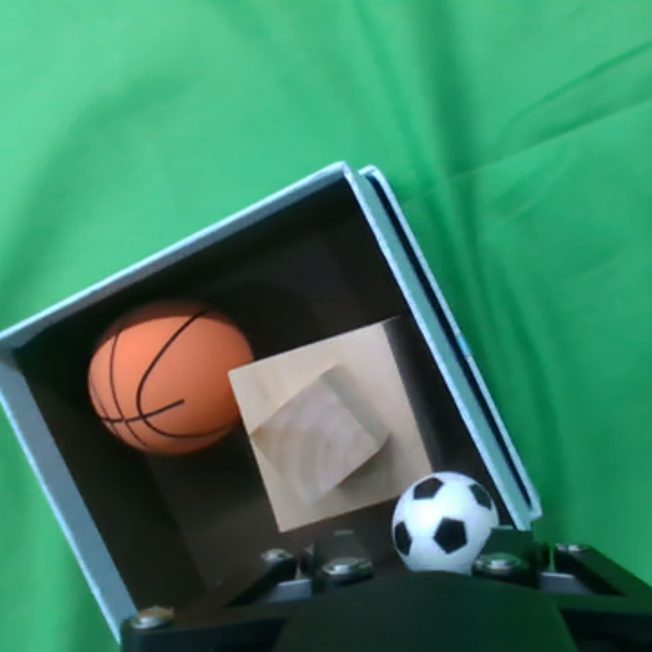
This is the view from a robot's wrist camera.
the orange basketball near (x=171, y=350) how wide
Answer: 5.1 centimeters.
